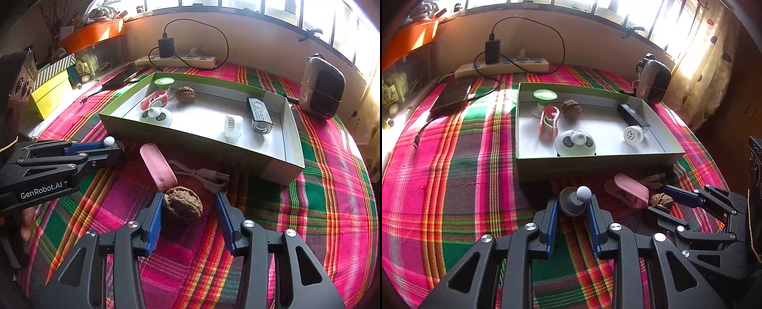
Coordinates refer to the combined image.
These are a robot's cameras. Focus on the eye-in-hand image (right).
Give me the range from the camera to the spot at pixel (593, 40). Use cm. I'd say 37.7 centimetres.
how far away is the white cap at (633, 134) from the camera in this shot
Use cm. I'd say 19.2 centimetres.
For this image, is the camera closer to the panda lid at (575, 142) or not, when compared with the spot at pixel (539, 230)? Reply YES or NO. NO
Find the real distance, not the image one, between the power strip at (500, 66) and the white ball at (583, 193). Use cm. It comes to 35.6 centimetres.
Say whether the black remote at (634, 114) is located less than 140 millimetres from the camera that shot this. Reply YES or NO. NO
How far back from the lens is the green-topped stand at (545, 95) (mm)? Looks like 180 millimetres.
